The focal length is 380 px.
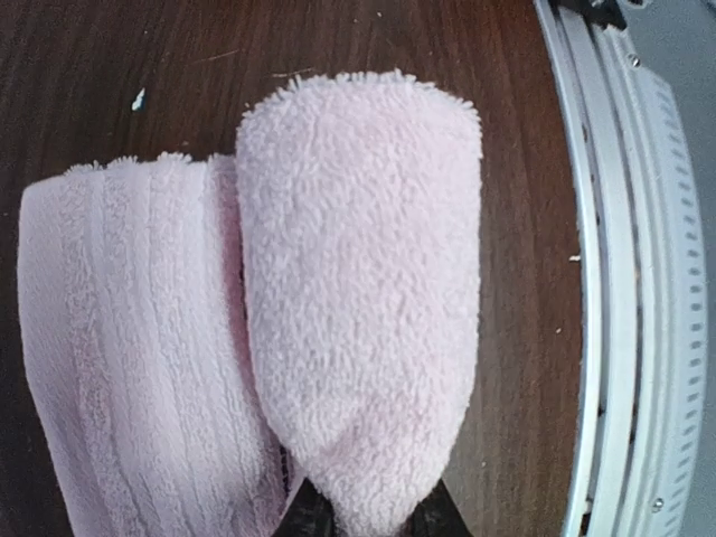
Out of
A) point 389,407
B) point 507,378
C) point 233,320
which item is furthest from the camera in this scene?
point 507,378

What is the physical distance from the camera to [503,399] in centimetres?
13.2

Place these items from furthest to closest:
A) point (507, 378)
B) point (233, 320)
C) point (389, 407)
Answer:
point (507, 378) → point (233, 320) → point (389, 407)

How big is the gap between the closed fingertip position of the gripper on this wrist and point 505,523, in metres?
0.084

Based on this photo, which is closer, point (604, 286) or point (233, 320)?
point (233, 320)

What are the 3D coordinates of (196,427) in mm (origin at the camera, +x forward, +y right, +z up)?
(90, -46, -40)

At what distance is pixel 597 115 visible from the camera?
162mm

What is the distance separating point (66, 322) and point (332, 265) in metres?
0.079

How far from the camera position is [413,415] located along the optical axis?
0.245 ft

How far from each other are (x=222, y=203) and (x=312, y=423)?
0.062 metres

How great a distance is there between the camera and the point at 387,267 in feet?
0.246

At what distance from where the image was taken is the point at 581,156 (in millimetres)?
154

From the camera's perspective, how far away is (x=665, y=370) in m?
0.160

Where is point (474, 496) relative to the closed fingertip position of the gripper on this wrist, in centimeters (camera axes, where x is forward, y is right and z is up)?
(3.3, 4.1, -3.1)

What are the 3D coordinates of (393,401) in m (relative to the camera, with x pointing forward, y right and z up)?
(0.075, 0.005, -0.025)

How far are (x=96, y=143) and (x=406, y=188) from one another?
107 mm

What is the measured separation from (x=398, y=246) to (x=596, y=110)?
168 mm

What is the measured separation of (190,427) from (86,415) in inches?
1.31

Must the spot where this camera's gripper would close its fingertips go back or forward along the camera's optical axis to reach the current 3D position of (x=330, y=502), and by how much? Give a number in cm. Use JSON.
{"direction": "back", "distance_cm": 2.1}

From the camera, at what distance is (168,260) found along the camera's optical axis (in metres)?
0.089

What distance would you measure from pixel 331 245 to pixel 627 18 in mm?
298

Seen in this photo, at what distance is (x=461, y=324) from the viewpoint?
0.080 metres

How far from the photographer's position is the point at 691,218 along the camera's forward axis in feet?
0.583

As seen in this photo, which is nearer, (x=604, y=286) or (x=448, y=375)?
(x=448, y=375)

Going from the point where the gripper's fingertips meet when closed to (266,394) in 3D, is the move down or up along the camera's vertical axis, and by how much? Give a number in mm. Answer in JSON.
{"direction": "up", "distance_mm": 27}

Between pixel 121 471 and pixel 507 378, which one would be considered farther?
pixel 507 378

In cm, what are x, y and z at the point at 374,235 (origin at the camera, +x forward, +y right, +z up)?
(7.5, 0.1, 0.9)
